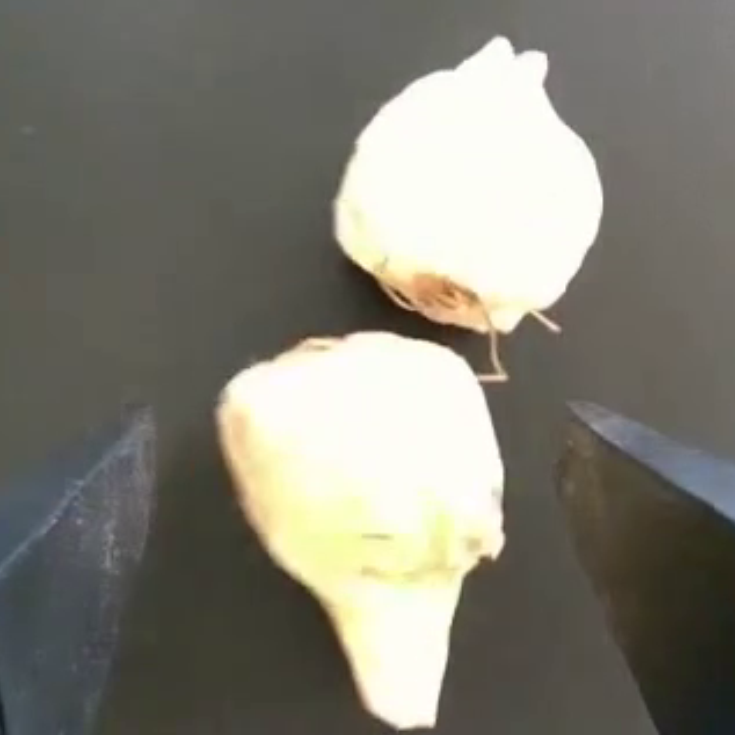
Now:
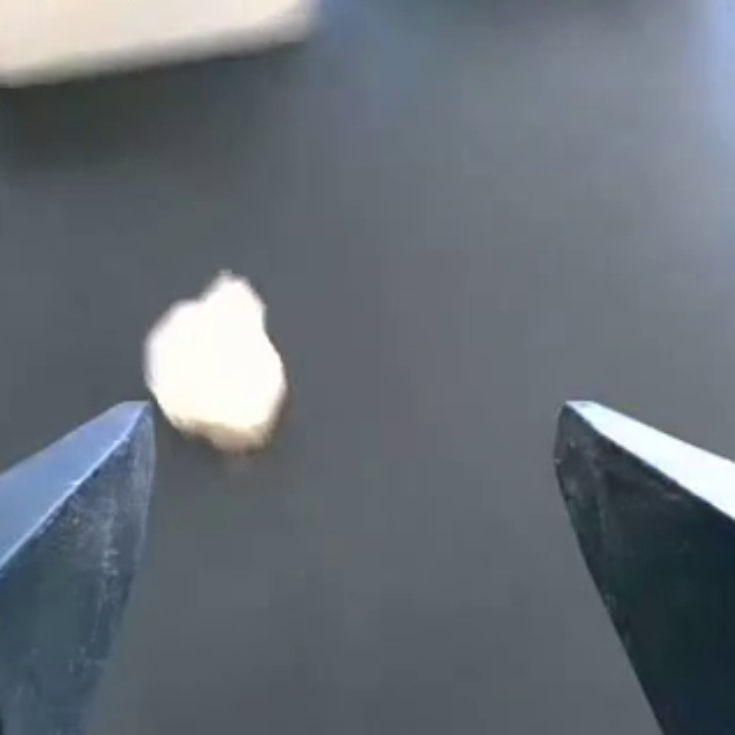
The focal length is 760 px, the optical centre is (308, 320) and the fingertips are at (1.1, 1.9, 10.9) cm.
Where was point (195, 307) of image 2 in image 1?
[441, 76]
